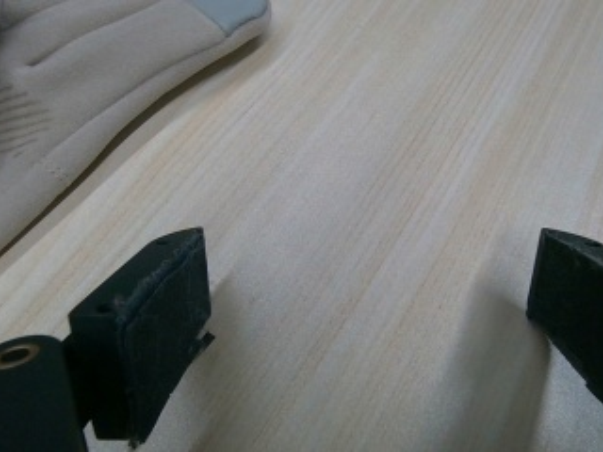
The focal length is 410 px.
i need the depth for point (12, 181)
About 12.0 cm from the camera.
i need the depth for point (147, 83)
About 13.0 cm from the camera.
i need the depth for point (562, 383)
About 9.2 cm from the camera.
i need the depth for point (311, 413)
About 9.4 cm from the camera.
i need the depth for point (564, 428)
About 8.8 cm from the camera.
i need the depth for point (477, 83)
About 13.7 cm from the camera.
